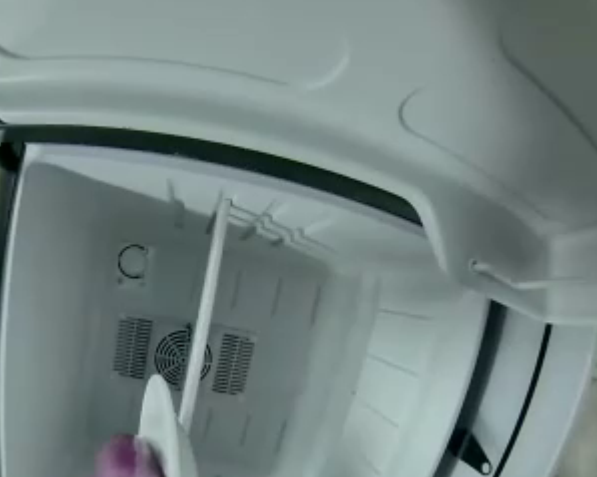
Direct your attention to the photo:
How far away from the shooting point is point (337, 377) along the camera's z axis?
444 millimetres

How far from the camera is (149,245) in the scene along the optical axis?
37.5 centimetres

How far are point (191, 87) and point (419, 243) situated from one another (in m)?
0.233

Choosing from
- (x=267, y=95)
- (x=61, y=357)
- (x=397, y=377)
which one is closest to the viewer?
(x=267, y=95)

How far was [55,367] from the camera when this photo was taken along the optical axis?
0.217 metres

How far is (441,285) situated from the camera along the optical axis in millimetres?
348

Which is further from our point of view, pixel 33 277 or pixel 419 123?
pixel 33 277

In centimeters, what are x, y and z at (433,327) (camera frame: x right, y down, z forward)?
(15.4, 8.9, 34.0)

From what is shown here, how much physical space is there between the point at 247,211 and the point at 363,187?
4.12 inches

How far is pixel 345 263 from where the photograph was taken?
0.420 metres

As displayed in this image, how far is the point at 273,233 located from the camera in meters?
0.337

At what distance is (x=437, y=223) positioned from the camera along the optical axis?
18.5cm

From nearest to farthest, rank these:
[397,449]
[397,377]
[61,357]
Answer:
[61,357] < [397,449] < [397,377]

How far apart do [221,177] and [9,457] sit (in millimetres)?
291

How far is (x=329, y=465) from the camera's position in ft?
1.273

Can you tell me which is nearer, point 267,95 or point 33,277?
point 267,95

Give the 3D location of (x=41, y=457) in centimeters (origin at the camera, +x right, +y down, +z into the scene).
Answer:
(-24.4, 20.7, 16.7)

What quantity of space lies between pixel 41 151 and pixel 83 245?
129mm

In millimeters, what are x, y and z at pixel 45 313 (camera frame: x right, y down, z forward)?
(-220, 53, 199)

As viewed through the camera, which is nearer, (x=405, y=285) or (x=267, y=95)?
(x=267, y=95)

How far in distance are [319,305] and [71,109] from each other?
1.293ft

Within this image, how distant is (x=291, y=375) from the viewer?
1.399 ft

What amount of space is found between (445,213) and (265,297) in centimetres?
29.0
